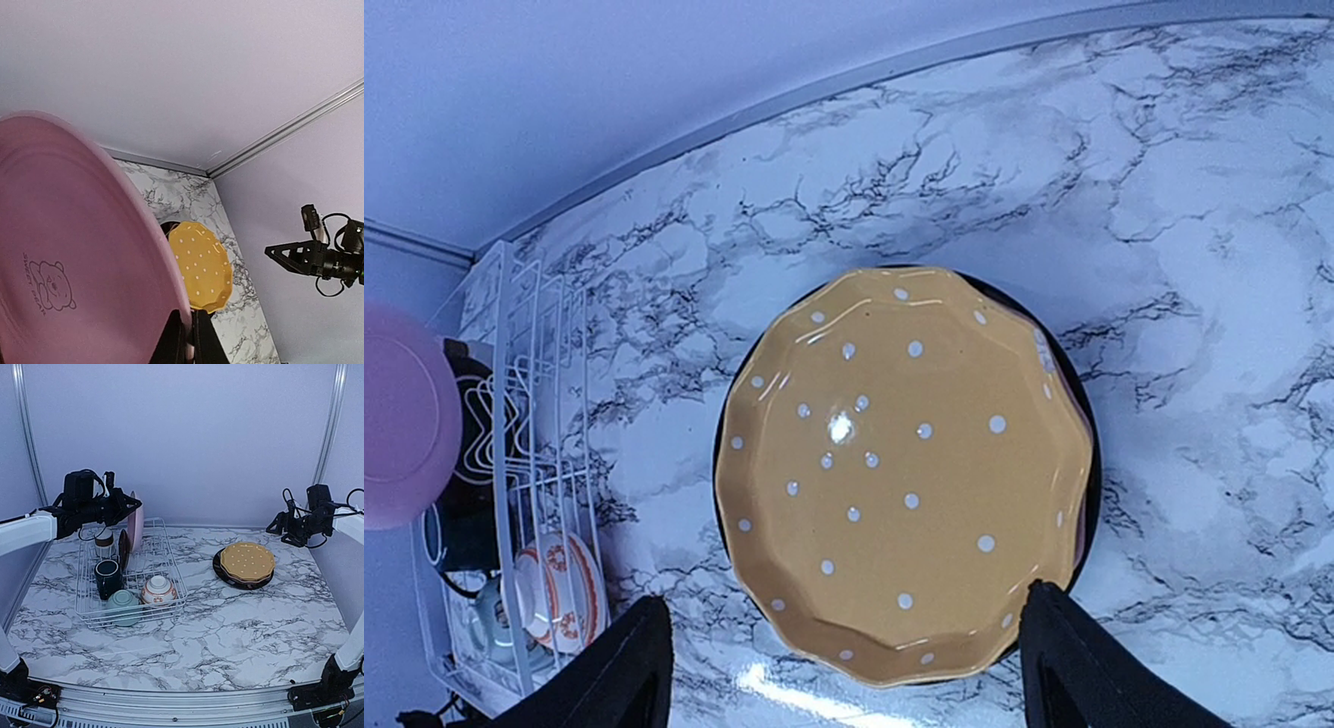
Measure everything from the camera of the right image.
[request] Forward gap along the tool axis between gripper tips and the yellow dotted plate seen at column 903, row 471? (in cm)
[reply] 12.5 cm
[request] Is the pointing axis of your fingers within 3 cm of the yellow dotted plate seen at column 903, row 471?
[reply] no
